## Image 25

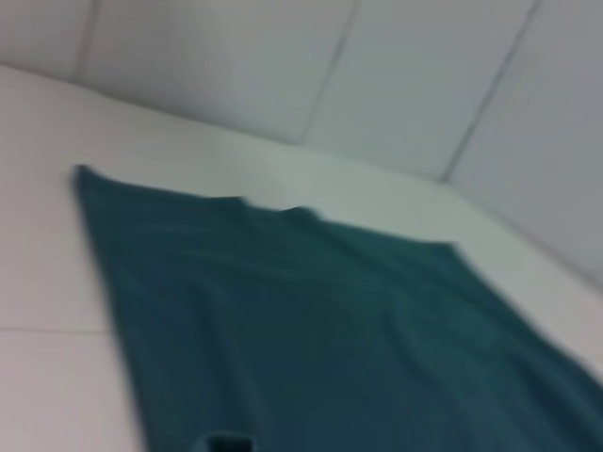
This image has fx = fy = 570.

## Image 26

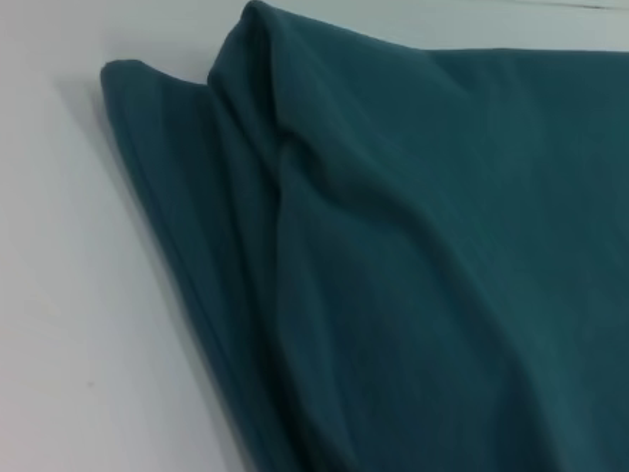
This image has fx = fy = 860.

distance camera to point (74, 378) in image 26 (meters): 0.216
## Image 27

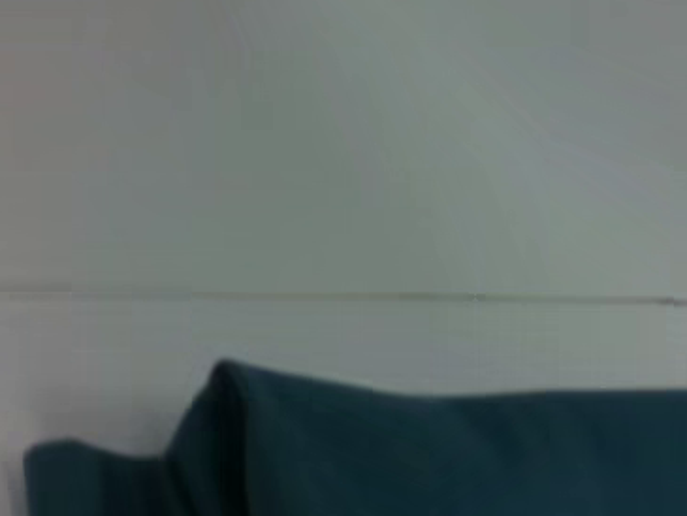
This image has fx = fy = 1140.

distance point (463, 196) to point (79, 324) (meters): 0.219
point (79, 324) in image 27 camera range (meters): 0.345
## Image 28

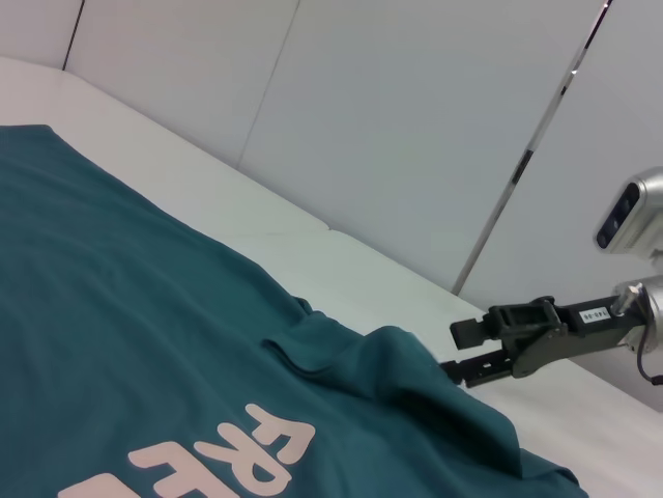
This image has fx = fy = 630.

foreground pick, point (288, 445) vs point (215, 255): point (288, 445)
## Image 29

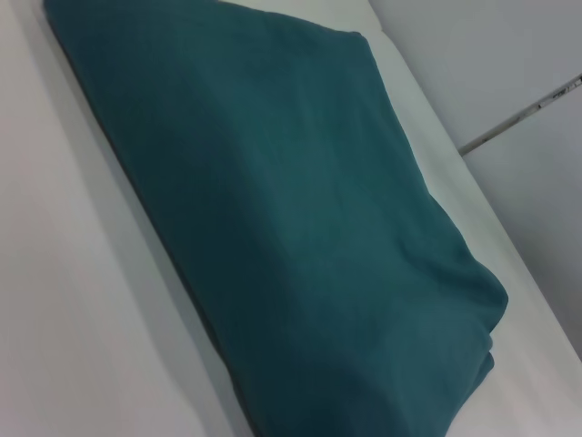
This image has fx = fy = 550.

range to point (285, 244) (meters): 0.211
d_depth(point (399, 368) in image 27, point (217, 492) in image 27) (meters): 0.108
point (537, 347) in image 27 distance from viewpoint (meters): 0.436
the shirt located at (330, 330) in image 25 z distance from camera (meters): 0.482
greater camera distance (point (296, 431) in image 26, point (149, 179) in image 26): point (149, 179) in image 26
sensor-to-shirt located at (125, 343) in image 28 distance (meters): 0.386
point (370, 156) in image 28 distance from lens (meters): 0.866
